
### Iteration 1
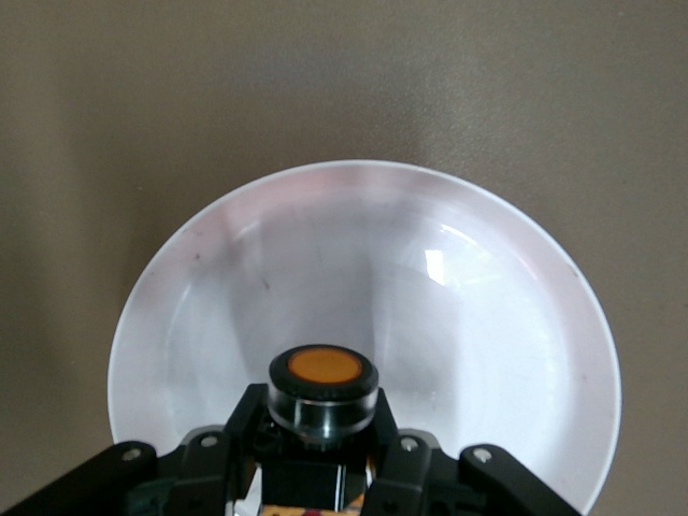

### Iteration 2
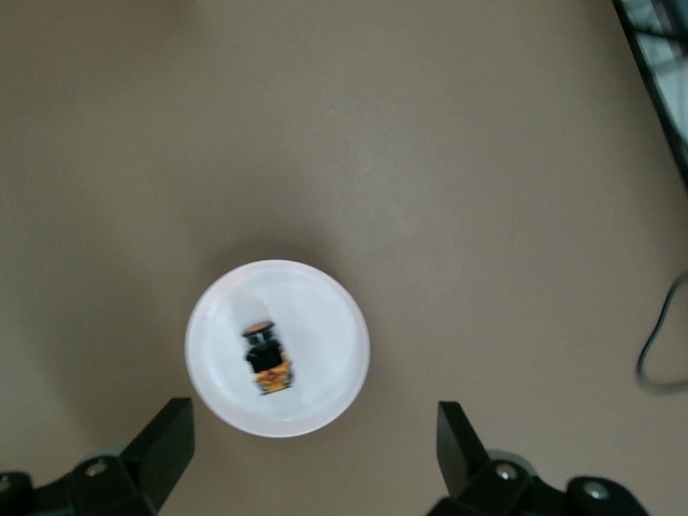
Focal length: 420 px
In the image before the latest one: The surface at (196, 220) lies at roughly fourteen centimetres from the camera.
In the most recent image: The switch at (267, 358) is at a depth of forty-one centimetres.
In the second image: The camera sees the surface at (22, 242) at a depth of forty-three centimetres.
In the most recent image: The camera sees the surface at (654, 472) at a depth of forty-five centimetres.
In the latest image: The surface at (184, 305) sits forty-four centimetres from the camera.
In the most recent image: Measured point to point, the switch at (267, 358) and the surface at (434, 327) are seventeen centimetres apart.
